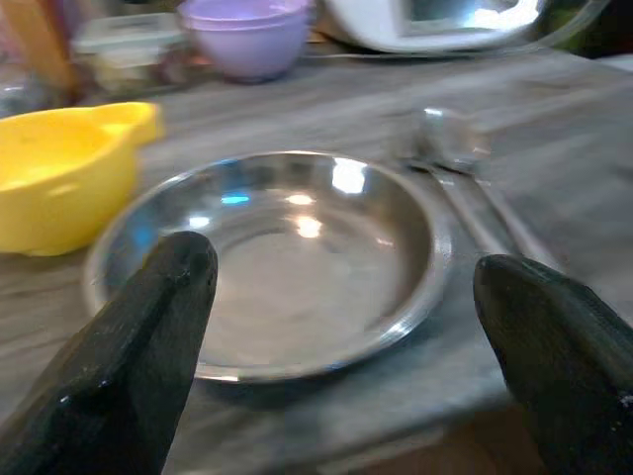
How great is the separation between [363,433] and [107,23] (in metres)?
0.499

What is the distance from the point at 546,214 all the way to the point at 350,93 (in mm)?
243

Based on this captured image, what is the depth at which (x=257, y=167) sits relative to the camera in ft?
0.788

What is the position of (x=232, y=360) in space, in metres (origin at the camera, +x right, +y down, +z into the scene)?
(-0.037, 0.051, 0.163)

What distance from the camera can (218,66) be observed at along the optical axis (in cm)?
43.7

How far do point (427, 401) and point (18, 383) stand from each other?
0.167 meters

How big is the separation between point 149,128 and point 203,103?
187 millimetres

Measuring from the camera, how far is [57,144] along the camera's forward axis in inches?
9.85

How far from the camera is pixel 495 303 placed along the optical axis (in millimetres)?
93

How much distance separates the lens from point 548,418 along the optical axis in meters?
0.072

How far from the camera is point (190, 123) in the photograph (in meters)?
0.369

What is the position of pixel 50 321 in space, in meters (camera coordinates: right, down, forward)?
(-0.130, 0.041, 0.190)

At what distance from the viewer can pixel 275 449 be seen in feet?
0.466

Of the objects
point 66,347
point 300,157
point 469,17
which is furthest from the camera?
point 469,17

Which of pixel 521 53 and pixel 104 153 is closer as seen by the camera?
pixel 104 153

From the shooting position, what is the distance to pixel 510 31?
19.25 inches

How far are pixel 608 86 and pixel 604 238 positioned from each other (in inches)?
10.74

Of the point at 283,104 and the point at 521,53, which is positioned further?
the point at 521,53

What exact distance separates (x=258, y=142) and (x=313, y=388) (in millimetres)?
230

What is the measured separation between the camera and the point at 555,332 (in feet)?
0.232

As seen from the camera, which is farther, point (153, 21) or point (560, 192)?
point (153, 21)

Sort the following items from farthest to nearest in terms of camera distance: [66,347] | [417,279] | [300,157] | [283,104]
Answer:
1. [283,104]
2. [300,157]
3. [417,279]
4. [66,347]

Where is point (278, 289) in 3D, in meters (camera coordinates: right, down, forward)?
(-0.022, 0.027, 0.200)
